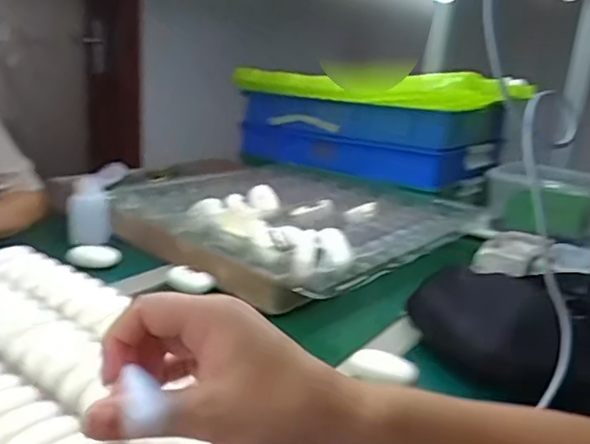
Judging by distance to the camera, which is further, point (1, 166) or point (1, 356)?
point (1, 166)

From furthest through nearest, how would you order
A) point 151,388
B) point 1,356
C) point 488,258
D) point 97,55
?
point 97,55 → point 488,258 → point 1,356 → point 151,388

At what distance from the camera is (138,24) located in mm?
1584

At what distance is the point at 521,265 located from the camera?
2.831 feet

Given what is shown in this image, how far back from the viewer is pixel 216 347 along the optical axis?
0.848 ft

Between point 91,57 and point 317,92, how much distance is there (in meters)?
0.993

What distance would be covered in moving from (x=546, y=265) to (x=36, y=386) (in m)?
0.718

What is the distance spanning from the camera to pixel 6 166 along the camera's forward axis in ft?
2.974

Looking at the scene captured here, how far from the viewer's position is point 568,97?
1051mm

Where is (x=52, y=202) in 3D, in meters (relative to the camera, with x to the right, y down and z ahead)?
(-0.457, -0.037, 1.029)

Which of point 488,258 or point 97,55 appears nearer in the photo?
point 488,258

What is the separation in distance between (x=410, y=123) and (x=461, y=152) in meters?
0.112

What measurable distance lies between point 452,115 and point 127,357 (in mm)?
858

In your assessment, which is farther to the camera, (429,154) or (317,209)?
(429,154)

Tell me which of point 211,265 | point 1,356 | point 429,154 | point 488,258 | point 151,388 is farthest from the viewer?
point 429,154

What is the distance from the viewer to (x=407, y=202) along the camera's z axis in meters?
0.978

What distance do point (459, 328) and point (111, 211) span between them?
568 millimetres

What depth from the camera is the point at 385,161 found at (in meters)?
1.058

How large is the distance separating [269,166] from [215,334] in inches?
40.84

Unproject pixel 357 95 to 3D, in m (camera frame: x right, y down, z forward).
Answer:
(0.124, -0.249, 1.077)

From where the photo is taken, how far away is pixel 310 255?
669 millimetres

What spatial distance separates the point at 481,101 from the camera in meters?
0.985

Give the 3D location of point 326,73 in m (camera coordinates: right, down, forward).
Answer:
(0.063, -0.298, 1.096)
